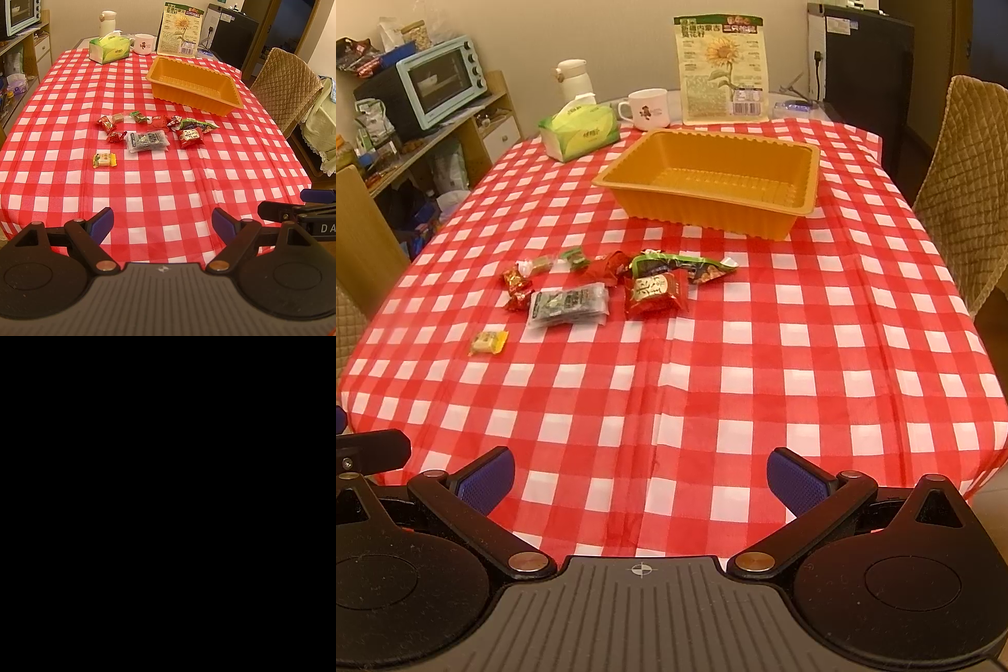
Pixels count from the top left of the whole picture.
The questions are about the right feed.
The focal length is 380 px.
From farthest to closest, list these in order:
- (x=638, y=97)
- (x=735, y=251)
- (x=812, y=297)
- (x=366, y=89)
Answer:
1. (x=366, y=89)
2. (x=638, y=97)
3. (x=735, y=251)
4. (x=812, y=297)

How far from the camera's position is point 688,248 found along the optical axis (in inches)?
18.04

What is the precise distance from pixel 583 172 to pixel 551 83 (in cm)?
104.9

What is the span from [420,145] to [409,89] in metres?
0.233

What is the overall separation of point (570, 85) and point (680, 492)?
0.824 meters

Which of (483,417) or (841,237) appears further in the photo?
(841,237)

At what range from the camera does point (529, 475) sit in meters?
0.293

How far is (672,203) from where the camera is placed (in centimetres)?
45.9

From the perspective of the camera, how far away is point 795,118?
0.728 metres

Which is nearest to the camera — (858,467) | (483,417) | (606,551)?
(606,551)

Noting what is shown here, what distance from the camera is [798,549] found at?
0.197 ft

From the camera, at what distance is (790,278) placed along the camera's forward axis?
41.2 centimetres

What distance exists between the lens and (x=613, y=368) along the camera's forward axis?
14.01 inches

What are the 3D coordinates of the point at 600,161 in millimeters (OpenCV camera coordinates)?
(-129, -328, 667)

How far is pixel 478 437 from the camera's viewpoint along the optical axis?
0.318 m

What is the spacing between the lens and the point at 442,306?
451 millimetres

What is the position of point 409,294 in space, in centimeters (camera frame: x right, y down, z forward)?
(-38.7, -6.8, 47.9)

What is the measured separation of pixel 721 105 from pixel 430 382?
758 millimetres

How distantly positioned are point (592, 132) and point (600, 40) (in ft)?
2.908

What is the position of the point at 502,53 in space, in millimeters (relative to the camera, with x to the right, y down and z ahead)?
(-657, -1178, 1159)

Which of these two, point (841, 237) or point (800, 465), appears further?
point (841, 237)

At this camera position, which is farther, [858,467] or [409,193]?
[409,193]

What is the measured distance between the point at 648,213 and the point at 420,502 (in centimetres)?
47.3
